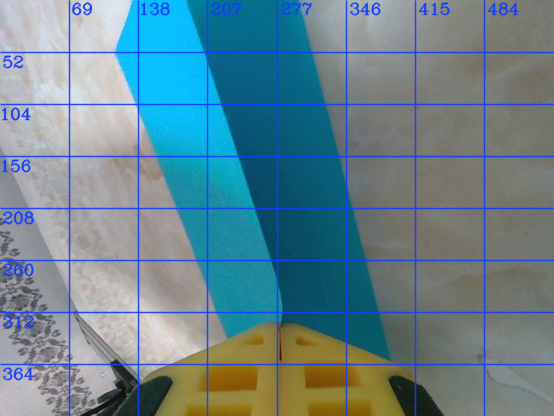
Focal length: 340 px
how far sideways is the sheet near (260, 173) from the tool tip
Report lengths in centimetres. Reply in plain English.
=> Just about 0.5 cm left.
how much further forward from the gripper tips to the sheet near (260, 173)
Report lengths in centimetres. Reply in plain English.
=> 0.9 cm more.
